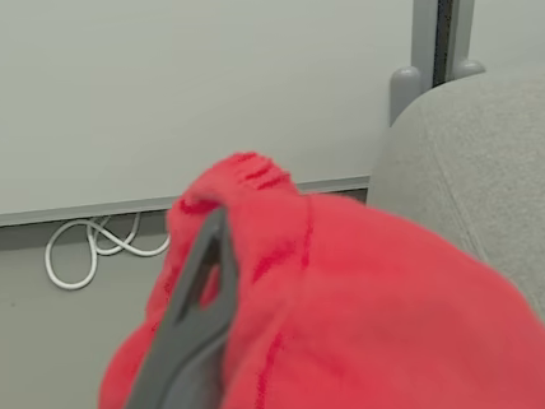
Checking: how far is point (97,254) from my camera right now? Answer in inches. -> approx. 36.1in
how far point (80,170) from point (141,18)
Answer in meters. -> approx. 0.238m
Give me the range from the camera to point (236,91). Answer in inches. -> approx. 31.5in
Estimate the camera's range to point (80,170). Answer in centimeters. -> approx. 85.2cm
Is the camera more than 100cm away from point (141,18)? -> nope
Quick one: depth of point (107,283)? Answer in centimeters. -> approx. 86.2cm
